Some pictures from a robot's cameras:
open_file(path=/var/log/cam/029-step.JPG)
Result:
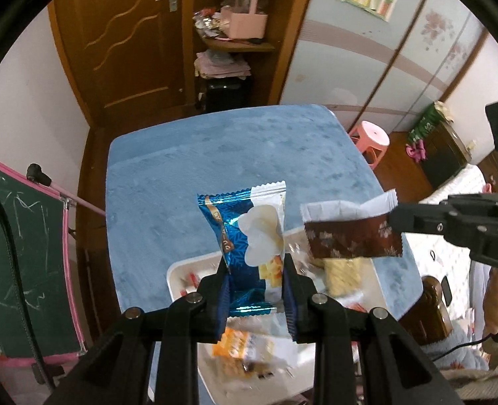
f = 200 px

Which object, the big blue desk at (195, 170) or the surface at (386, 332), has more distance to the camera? The big blue desk at (195, 170).
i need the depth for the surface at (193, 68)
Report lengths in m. 1.185 m.
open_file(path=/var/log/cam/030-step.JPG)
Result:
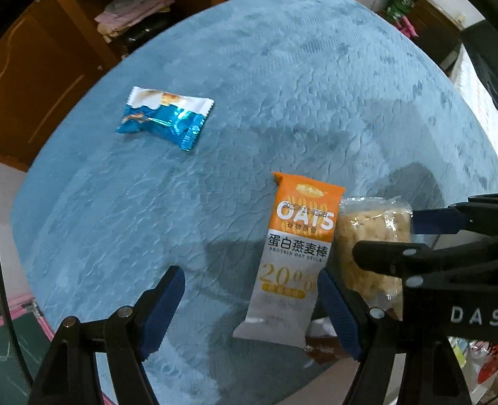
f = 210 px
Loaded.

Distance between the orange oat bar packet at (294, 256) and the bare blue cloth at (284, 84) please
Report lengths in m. 0.147 m.
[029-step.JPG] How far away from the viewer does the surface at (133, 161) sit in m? 0.413 m.
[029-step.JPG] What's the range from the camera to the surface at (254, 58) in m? 0.927 m.
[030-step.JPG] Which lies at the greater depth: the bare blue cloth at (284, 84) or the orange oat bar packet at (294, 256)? The bare blue cloth.
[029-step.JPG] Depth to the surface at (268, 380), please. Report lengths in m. 0.245 m.
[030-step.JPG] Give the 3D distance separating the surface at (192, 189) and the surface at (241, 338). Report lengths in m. 0.119 m.
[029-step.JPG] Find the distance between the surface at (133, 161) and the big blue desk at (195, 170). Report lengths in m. 0.156 m.
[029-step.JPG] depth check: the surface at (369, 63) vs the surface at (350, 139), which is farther The surface at (369, 63).
